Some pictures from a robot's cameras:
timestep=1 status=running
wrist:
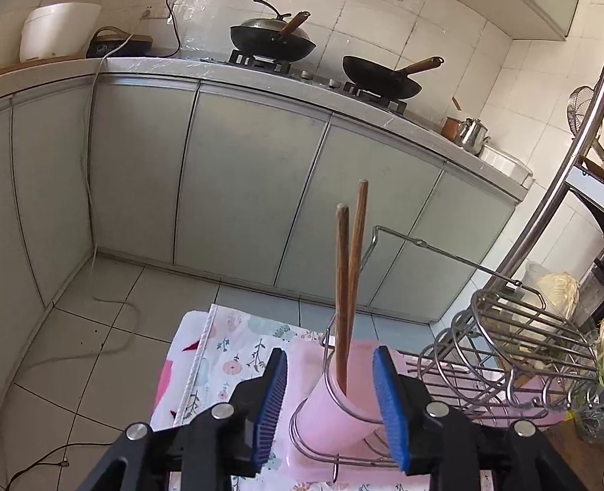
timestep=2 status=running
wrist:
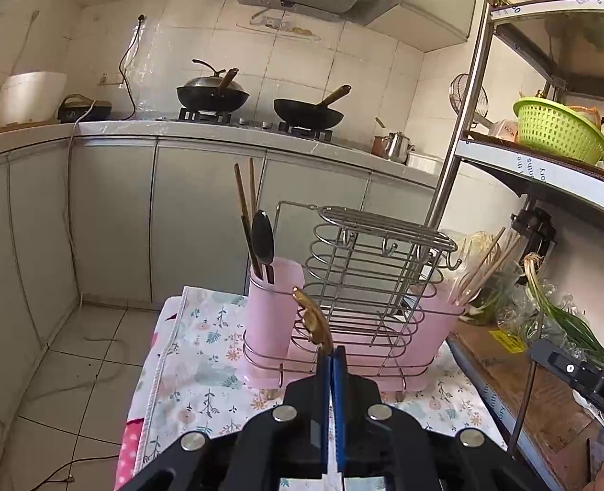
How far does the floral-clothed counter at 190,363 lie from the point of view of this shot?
The camera is 34.7 centimeters from the floral-clothed counter at 190,363.
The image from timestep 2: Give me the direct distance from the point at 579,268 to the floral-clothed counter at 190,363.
I'd say 90.2 centimeters.
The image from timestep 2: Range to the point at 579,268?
That's 51.6 centimeters.
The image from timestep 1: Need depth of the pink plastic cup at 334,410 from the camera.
Around 16.5 centimeters.
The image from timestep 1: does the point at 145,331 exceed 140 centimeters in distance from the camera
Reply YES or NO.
NO
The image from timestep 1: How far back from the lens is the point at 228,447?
About 6.3 centimeters from the camera.
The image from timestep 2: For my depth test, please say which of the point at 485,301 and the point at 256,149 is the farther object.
Probably the point at 256,149.
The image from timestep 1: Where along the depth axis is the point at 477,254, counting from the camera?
102.0 centimeters or so.
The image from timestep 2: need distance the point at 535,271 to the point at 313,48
Close to 143.9 centimeters.
